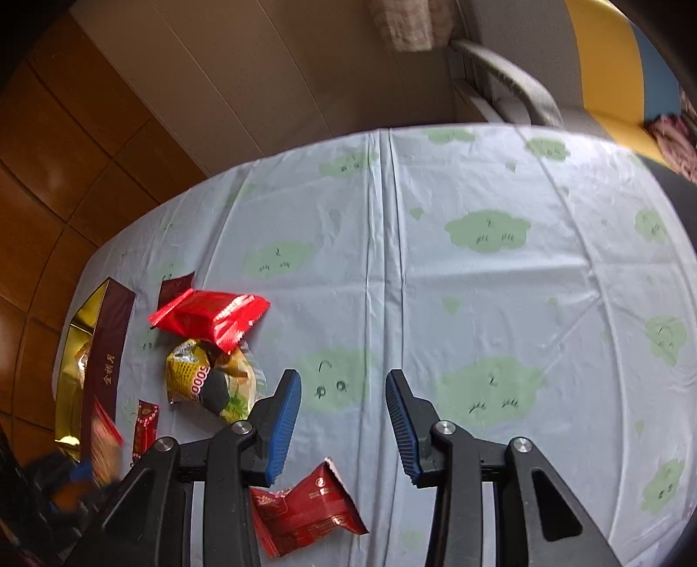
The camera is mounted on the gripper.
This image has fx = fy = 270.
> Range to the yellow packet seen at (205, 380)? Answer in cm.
16.8 centimeters
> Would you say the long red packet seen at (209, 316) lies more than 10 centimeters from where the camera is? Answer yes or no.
yes
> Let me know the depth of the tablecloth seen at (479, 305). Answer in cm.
16.2 centimeters
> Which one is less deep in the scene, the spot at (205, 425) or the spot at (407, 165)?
the spot at (205, 425)
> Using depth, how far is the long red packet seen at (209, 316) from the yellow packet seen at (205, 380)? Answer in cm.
4.8 centimeters
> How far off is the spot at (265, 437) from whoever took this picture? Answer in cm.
7.2 centimeters
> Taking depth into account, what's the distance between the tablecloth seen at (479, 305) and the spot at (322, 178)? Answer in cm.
20.8 centimeters
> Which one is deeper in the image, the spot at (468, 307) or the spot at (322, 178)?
the spot at (322, 178)
